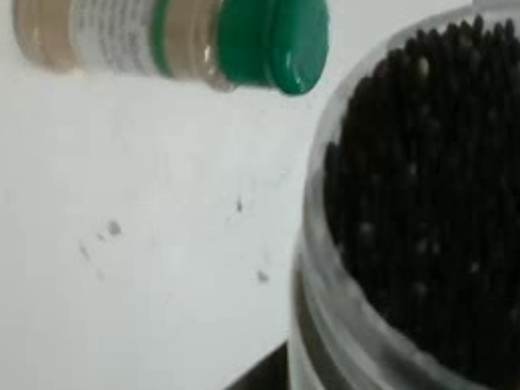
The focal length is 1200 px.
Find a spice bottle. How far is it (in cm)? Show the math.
Location: (226, 28)
Endpoints: (17, 13), (327, 39)
Size in the image = √((327 − 17)² + (39 − 13)²) = 311 px
Real size ≈ 10.5 cm
Distance from the camera = focal length × real size / size in the image = 1200 × 10.5 / 311 = 40.5 cm
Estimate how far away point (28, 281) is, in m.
0.436
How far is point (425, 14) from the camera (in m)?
0.717
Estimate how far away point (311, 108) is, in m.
0.608
